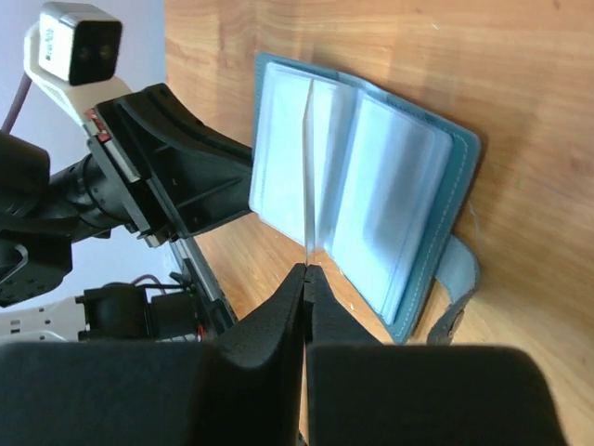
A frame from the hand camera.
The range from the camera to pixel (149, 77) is 70.1cm.
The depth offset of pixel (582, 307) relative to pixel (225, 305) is -38.8cm.
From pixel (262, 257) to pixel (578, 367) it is 26.8cm.
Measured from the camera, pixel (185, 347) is 3.4cm away.
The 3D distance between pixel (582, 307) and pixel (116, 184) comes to 25.9cm.
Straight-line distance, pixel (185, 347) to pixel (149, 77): 75.5cm.
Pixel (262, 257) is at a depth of 35.8cm.
